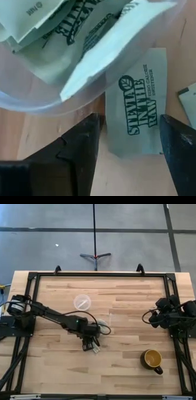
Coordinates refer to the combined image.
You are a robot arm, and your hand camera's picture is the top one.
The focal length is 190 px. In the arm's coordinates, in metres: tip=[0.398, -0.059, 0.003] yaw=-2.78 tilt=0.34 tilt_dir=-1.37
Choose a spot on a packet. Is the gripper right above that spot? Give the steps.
Packet: pixel (138, 103)
Where the gripper would land: (133, 124)
Offset right in the picture ≈ 0.002 m
Offset up in the picture ≈ 0.012 m
Picture right, in the arm's axes = (cos(yaw), sin(yaw)) = (cos(-2.78), sin(-2.78)) = (-0.935, -0.354)
Picture up, in the arm's axes = (-sin(yaw), cos(yaw)) = (0.354, -0.935)
Move = offset right * picture right + offset up * picture up = 0.002 * (-0.935, -0.354) + 0.012 * (0.354, -0.935) = (0.002, -0.012) m
New position = tip + move = (0.398, -0.059) + (0.002, -0.012) = (0.400, -0.071) m
Distance to move = sqrt(0.002^2 + (-0.012)^2) = 0.012 m
Lined up (within 0.02 m)? 0.012 < 0.02, so yes
